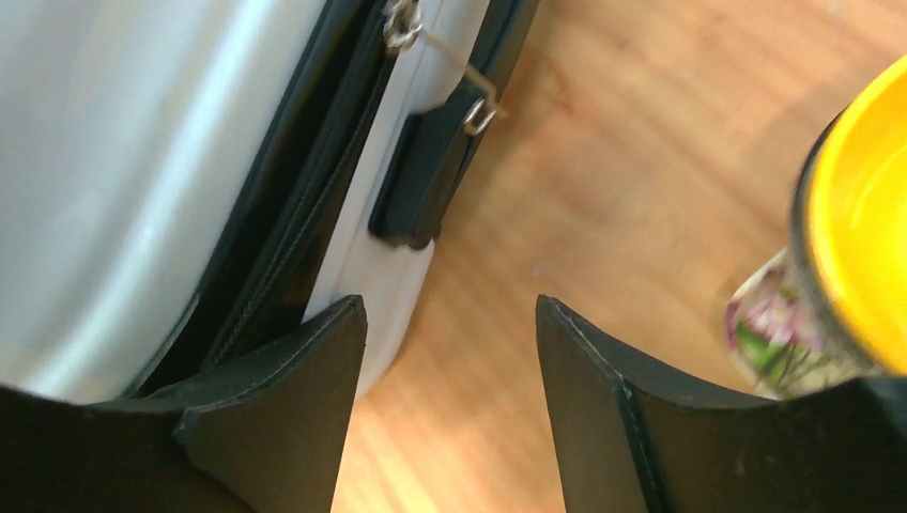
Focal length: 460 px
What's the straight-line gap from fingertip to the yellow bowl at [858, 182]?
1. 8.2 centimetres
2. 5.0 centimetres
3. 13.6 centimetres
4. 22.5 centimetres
3
